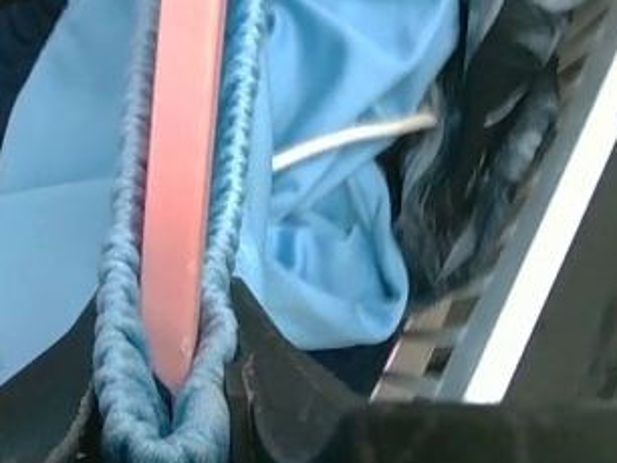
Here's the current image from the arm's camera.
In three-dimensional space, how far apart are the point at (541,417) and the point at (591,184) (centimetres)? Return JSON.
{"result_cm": 26.0}
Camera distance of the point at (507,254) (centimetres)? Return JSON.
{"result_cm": 30.1}
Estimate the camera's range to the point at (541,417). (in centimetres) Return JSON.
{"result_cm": 3.7}
